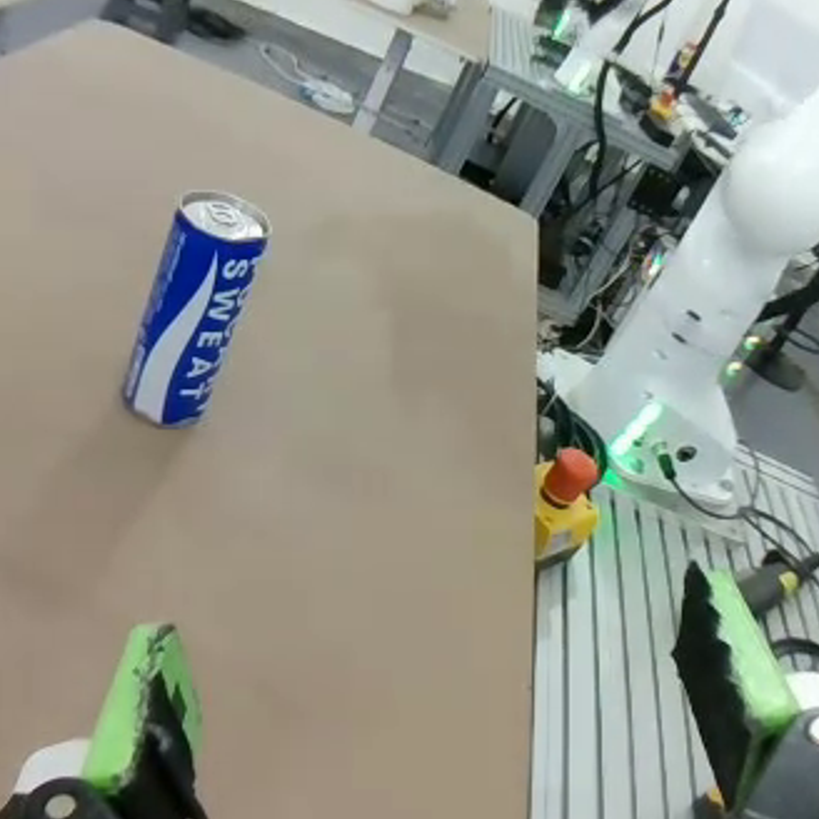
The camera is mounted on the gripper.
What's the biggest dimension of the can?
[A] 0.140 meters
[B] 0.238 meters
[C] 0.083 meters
[A]

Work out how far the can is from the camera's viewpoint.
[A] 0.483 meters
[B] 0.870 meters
[A]

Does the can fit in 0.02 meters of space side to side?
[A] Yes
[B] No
[B]

